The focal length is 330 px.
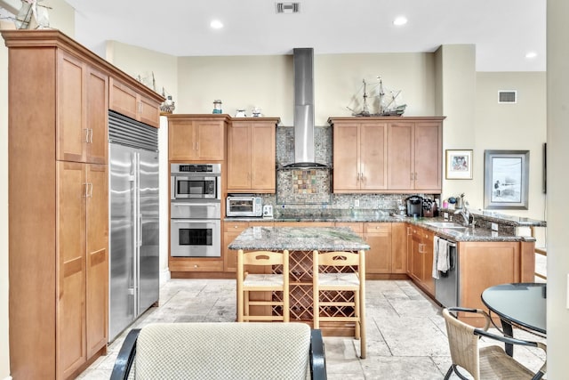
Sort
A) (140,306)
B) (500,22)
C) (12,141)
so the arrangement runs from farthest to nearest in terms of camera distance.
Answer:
(500,22)
(140,306)
(12,141)

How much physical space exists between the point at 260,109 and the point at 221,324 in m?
4.52

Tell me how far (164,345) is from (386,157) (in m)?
4.47

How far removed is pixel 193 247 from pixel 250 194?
1217 millimetres

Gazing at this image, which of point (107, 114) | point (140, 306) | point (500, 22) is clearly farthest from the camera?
point (500, 22)

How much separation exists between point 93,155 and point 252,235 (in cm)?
151

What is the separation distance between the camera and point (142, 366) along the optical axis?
1.29m

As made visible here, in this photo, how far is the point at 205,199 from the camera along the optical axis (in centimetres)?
494

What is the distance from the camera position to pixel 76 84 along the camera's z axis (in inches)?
92.7

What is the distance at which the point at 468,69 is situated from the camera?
16.5 ft

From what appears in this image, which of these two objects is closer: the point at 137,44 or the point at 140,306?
the point at 140,306

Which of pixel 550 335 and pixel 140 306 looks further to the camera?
pixel 140 306

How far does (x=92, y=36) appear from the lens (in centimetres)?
461

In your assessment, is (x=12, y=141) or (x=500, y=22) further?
(x=500, y=22)

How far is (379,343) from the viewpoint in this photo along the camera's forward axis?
296cm

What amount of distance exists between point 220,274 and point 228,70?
327 centimetres

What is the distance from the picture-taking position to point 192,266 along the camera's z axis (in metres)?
4.95

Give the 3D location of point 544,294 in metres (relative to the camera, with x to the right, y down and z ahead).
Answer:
(1.47, 0.59, 1.88)

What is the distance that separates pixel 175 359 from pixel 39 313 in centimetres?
147

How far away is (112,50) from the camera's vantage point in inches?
189

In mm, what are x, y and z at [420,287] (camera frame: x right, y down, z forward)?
(1821, 1305, 4449)

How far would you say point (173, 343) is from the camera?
4.30ft

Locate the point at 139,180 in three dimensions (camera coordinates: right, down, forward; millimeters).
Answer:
(-1418, -95, 3252)
